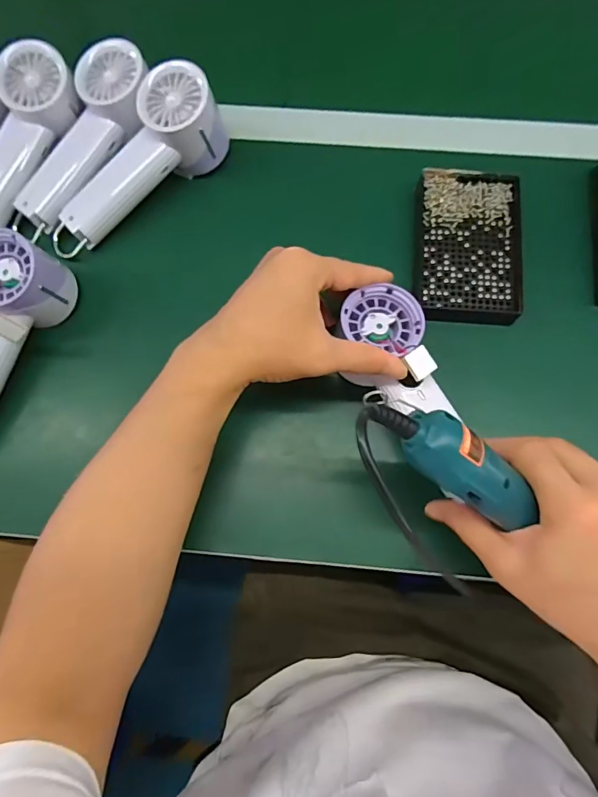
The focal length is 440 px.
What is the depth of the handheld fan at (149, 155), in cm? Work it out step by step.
Opposite edges: (191, 61), (69, 259)
Real size ≈ 21.4 cm
Size in pixels = √((191 - 69)² + (259 - 61)²) = 233 px
Distance = focal length × real size / size in pixels = 440 × 21.4 / 233 = 40.4 cm
